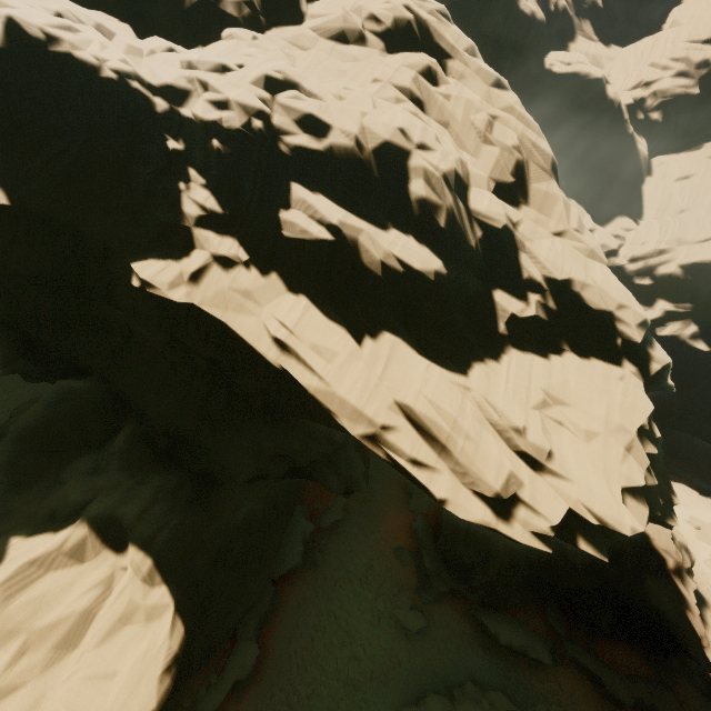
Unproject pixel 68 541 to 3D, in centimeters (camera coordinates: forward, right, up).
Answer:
(1096, -885, -574)

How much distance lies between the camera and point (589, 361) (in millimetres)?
13742

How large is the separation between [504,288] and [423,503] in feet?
63.4

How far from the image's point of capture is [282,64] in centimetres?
1226

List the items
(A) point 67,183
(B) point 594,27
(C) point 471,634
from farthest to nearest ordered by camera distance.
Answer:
(B) point 594,27 → (C) point 471,634 → (A) point 67,183

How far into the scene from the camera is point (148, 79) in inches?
488

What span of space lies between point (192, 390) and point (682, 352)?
60032mm

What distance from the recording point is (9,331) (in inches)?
537

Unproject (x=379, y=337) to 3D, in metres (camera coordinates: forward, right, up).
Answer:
(11.55, 0.78, 0.60)

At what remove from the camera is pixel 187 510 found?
44.9 feet

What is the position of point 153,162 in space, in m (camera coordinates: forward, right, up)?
(12.72, -7.21, 6.90)

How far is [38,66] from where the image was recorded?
10.6 metres

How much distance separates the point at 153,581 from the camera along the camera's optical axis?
11.8 meters

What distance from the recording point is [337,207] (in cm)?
1159

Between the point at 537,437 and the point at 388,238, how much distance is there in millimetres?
7840

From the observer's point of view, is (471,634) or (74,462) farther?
(471,634)

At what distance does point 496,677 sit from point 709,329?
49.9m

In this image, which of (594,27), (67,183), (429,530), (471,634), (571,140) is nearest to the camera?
(67,183)

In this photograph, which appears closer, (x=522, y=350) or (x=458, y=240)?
(x=458, y=240)

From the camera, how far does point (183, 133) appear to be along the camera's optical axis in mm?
12500

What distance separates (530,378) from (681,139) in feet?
216

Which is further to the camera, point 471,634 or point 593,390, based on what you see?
point 471,634

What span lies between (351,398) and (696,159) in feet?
217
